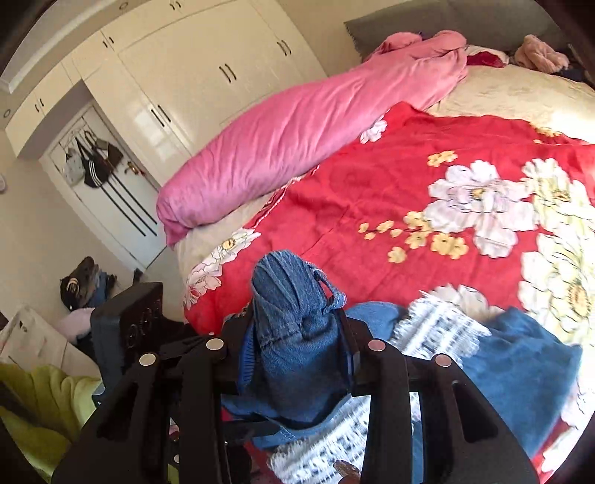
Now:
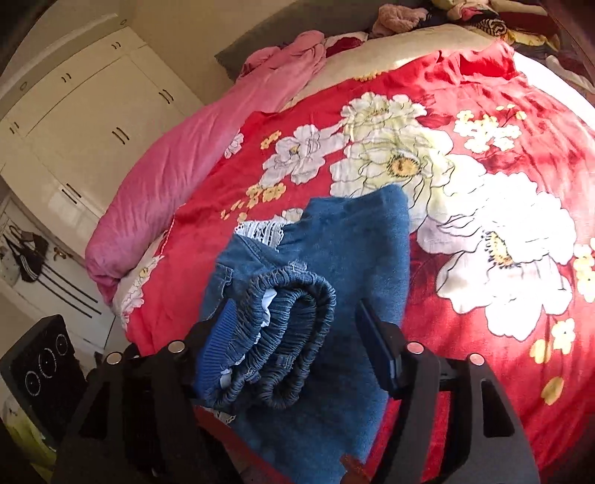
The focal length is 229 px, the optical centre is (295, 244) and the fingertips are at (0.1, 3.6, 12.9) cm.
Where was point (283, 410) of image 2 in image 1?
out of view
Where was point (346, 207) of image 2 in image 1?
[543, 348]
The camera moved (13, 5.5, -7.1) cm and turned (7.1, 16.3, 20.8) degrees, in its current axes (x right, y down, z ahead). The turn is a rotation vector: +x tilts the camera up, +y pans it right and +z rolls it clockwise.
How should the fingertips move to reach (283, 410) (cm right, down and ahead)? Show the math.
Same point in image 1: out of view, so can't triangulate
Depth ~ 13.5 cm
Right of the camera ~ -0.8 cm
Down from the camera ~ 12.0 cm
From the fingertips = (right, down, depth) - fingertips = (-0.8, 12.0, 13.5) - (0.1, 3.6, 12.9) = (-0.9, 8.4, 0.6) cm
Between the fingers? no
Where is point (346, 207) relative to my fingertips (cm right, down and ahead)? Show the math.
Same point in image 1: (543, 348)
Lens distortion: too large to triangulate
Depth ~ 18.9 cm
Right of the camera = (x - centre x) * depth / focal length = (346 - 295) * 18.9 / 229 = 4.2 cm
Down from the camera = (y - centre y) * depth / focal length = (207 - 244) * 18.9 / 229 = -3.1 cm
From the fingertips = (right, down, depth) - fingertips = (4.2, -3.1, 18.9) - (0.1, 3.6, 12.9) = (4.1, -6.7, 6.0) cm
Between the fingers? no
